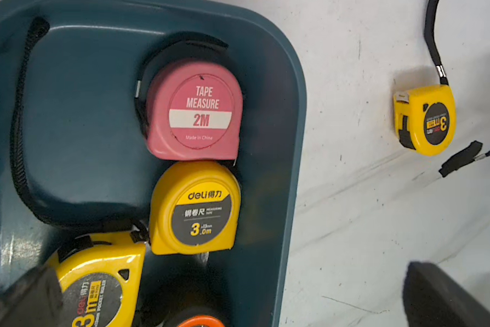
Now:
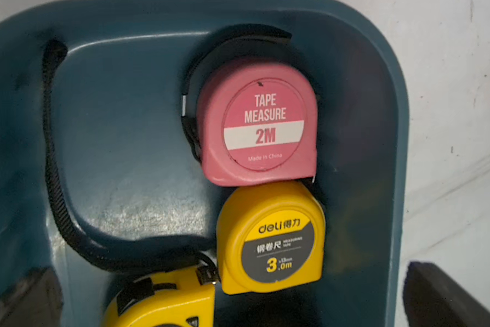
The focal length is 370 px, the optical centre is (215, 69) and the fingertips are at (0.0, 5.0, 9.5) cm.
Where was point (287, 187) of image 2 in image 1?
[214, 164]
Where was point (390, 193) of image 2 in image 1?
[289, 177]
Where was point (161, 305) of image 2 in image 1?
[98, 257]
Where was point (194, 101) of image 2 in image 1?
[147, 85]
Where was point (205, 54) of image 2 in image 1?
[160, 50]
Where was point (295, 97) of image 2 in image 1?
[227, 93]
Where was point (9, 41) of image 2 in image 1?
[13, 12]
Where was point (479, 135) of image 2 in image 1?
[360, 149]
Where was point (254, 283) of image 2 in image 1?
[179, 244]
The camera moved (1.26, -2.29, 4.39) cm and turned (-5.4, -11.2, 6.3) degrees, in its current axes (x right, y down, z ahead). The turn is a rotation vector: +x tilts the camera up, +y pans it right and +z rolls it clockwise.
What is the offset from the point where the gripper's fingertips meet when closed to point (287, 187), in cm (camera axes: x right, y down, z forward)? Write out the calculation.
Match in image 1: (214, 164)
Lens distortion: small
With the camera's turn undone = (214, 164) rotated by (5.4, 11.2, -6.3) degrees = (295, 125)
Disparity in y = 125 - 187 = -62 px
Pixels from centre = 125 - 69 = 56 px
Depth = (focal length * move down - pixels from centre * move ahead) / disparity = (370 * (-2.29) - 56 * 4.39) / (-62) = (-847.3 - 245.84) / (-62) = -1093.14 / (-62) = 17.6 cm
Right of the camera ~ 3.4 cm
Down from the camera ~ 5.3 cm
From the fingertips = (right, down, depth) - fingertips = (3.4, 5.3, 17.6) - (0.0, 5.0, 9.5) = (3.4, 0.3, 8.1) cm
Would closing now pinch that exact spot? no
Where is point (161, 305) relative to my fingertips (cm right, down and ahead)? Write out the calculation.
Match in image 1: (98, 257)
Lens distortion: small
With the camera's turn undone = (98, 257) rotated by (5.4, 11.2, -6.3) degrees = (194, 216)
Disparity in y = 216 - 305 = -89 px
Pixels from centre = 216 - 69 = 147 px
Depth = (focal length * move down - pixels from centre * move ahead) / disparity = (370 * (-2.29) - 147 * 4.39) / (-89) = (-847.3 - 645.33) / (-89) = -1492.63 / (-89) = 16.8 cm
Right of the camera ~ -2.5 cm
Down from the camera ~ 10.1 cm
From the fingertips = (right, down, depth) - fingertips = (-2.5, 10.1, 16.8) - (0.0, 5.0, 9.5) = (-2.5, 5.1, 7.3) cm
Would closing now pinch that exact spot? no
